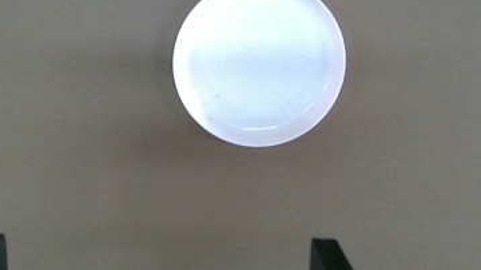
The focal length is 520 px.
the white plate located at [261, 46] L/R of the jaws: right
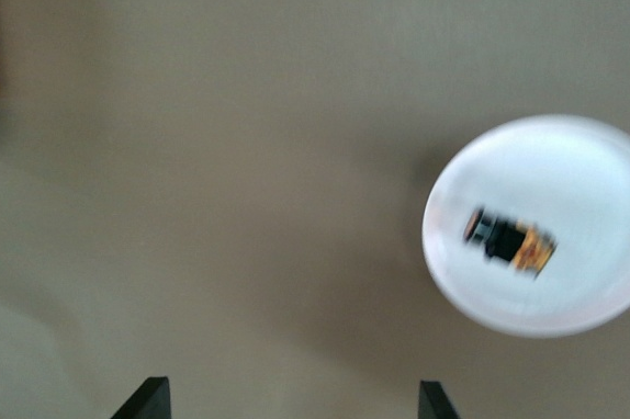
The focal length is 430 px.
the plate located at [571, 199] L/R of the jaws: right
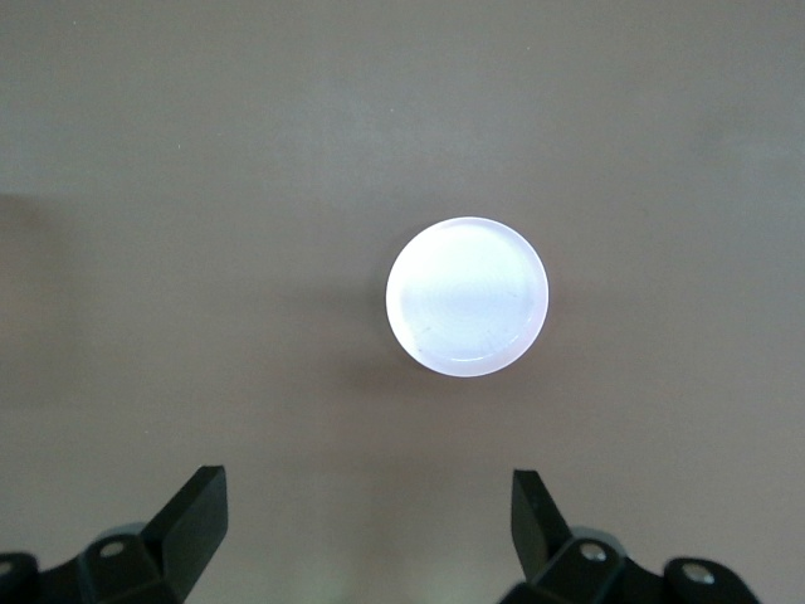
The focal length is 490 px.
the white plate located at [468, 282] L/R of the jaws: right
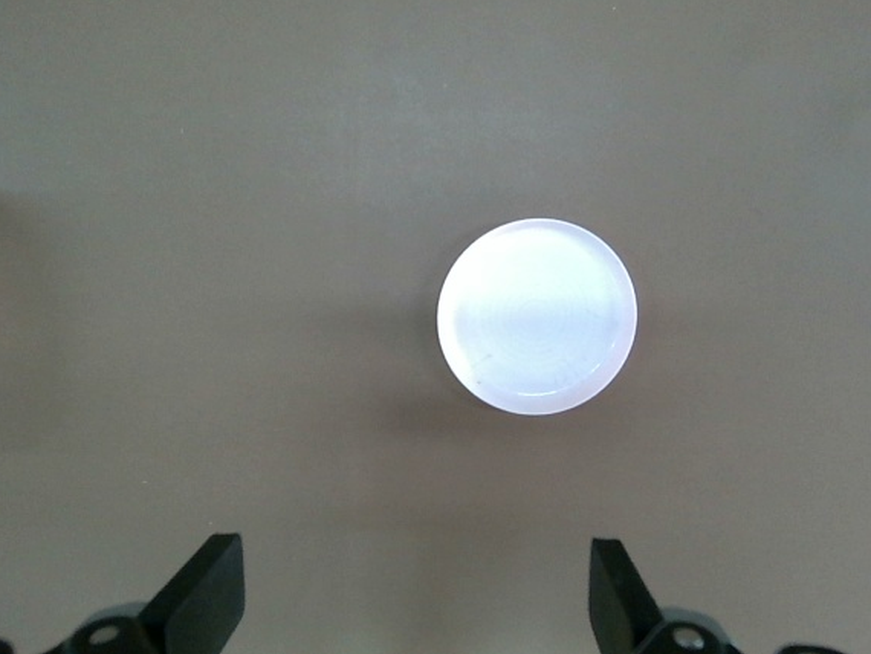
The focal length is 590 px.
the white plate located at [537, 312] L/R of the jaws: right
